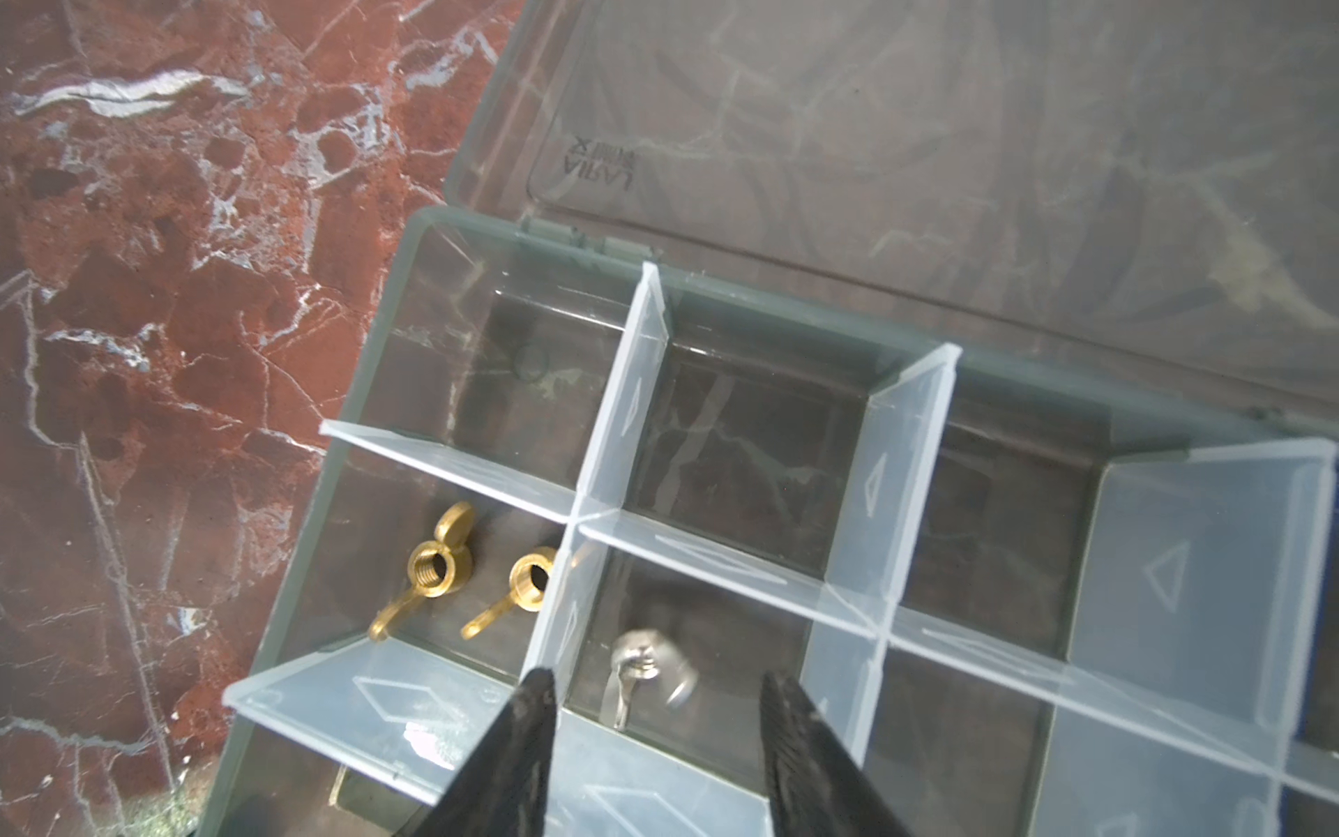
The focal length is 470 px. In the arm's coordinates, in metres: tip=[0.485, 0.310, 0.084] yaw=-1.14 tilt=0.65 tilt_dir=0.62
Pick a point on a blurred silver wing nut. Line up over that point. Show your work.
Blurred silver wing nut: pixel (646, 670)
Going straight down, the gripper lands at: (674, 616)
Gap right in the image ≈ -0.009 m
Gap up in the image ≈ -0.016 m
Image right, in the arm's axes = (cos(yaw), sin(yaw)) = (cos(-1.14), sin(-1.14)) = (0.418, -0.909)
Image up, in the arm's axes = (-sin(yaw), cos(yaw)) = (0.909, 0.418)
Move = gap right × image right + gap up × image up = -0.009 × (0.418, -0.909) + (-0.016) × (0.909, 0.418) = (-0.018, 0.001) m
Target = tip + move = (0.485, 0.310) + (-0.018, 0.001) = (0.467, 0.311) m
Distance to move = √((-0.018)² + 0.001²) = 0.018 m
Lined up before the move (within 0.02 m)? 0.018 < 0.02, so yes
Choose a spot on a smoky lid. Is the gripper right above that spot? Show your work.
Smoky lid: pixel (942, 145)
Going straight down, the gripper lands at: (674, 616)
Gap right in the image ≈ 0.100 m
Gap up in the image ≈ 0.155 m
Image right, in the arm's axes = (cos(yaw), sin(yaw)) = (cos(-1.14), sin(-1.14)) = (0.418, -0.909)
Image up, in the arm's axes = (-sin(yaw), cos(yaw)) = (0.909, 0.418)
Move = gap right × image right + gap up × image up = 0.100 × (0.418, -0.909) + 0.155 × (0.909, 0.418) = (0.183, -0.026) m
Target = tip + move = (0.485, 0.310) + (0.183, -0.026) = (0.668, 0.284) m
Distance to move = √(0.183² + (-0.026)²) = 0.185 m
Lined up (within 0.02 m)? 0.185 ≥ 0.02, so no
